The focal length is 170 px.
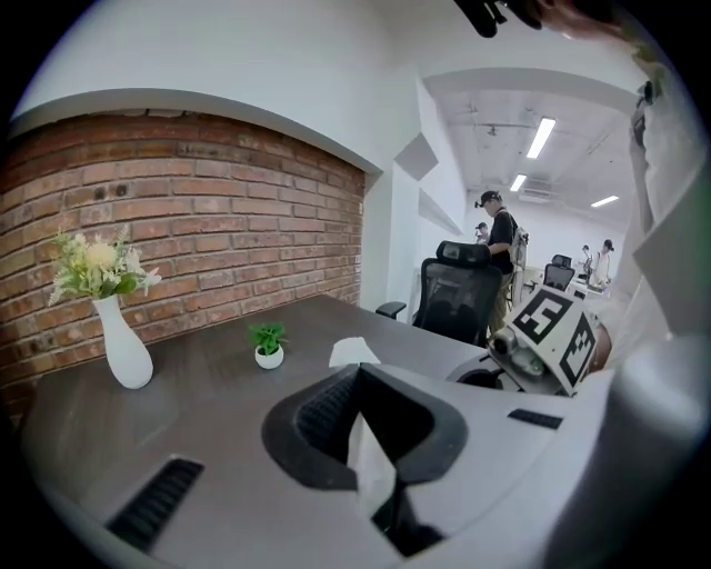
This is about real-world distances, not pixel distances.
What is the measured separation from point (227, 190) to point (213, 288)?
32.2 centimetres

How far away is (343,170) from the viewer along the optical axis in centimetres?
78.7

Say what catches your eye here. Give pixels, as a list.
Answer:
- tissue (373, 467)

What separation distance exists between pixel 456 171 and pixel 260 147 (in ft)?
11.046

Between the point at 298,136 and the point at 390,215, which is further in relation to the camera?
the point at 390,215

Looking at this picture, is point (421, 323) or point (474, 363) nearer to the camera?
point (474, 363)

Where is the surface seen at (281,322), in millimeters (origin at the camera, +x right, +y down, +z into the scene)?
(-253, 128, 529)

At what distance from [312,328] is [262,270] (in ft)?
0.973

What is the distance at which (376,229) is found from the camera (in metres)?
0.955

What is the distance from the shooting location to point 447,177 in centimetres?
196.7

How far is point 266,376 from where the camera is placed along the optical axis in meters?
0.309

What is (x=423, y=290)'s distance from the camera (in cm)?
109.7

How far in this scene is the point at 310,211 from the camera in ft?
2.280

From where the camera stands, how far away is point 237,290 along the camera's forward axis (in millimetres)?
516

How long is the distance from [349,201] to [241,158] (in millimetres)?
576

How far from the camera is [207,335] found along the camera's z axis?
0.402 metres

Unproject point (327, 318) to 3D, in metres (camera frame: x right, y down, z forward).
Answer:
(-0.105, 0.120, 0.587)

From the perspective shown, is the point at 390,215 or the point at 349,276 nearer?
the point at 390,215
